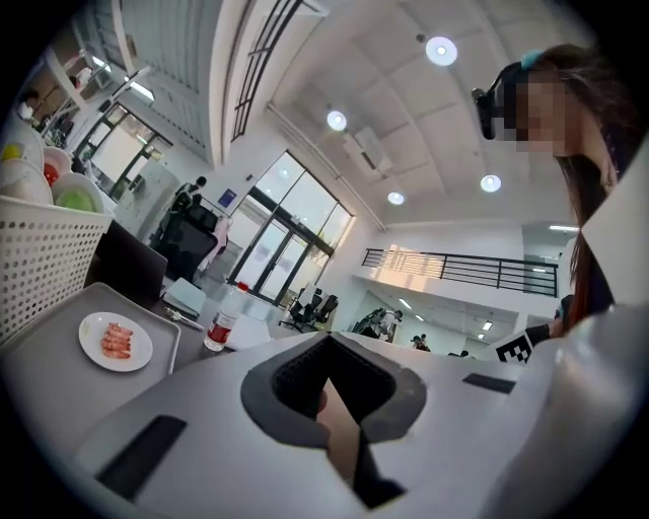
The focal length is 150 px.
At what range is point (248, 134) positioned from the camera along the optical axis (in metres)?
3.313

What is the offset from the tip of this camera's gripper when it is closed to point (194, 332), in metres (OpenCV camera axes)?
(-0.408, 0.179, 0.240)

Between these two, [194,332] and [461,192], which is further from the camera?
[461,192]

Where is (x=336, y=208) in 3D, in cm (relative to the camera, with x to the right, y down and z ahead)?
(36.4, -180.6, 556.2)

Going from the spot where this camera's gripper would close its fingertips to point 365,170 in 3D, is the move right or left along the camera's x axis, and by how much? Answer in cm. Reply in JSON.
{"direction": "right", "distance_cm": 125.7}

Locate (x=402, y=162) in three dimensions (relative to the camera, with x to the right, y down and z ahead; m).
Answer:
(2.434, -3.030, 4.194)

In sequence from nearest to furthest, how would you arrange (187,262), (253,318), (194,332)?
1. (194,332)
2. (253,318)
3. (187,262)

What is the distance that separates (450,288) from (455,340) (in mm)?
3001

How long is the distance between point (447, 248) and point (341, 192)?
3997 millimetres

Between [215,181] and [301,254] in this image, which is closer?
[215,181]

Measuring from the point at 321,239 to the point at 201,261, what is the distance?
4263 millimetres

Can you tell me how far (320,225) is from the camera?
5.229 metres

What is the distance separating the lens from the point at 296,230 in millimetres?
4718

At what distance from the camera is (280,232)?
14.667 feet

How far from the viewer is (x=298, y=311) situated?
117.86 inches

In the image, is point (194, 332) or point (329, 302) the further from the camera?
point (329, 302)

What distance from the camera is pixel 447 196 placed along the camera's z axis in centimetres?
437.2

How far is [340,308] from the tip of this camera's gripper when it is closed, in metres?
5.816

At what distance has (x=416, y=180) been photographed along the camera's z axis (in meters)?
4.509

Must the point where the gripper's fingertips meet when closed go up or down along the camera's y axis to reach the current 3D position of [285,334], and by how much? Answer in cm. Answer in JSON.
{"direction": "down", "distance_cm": 37.9}

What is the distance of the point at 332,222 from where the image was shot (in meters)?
5.479

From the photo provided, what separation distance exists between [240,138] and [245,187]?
1448 millimetres

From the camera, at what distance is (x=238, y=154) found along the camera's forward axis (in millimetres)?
3269

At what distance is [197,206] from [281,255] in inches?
135.42

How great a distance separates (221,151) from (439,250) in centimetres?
619.0

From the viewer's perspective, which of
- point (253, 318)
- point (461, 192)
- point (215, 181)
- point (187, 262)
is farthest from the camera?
point (461, 192)

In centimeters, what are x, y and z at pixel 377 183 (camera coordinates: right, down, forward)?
(199.9, -283.6, 548.8)
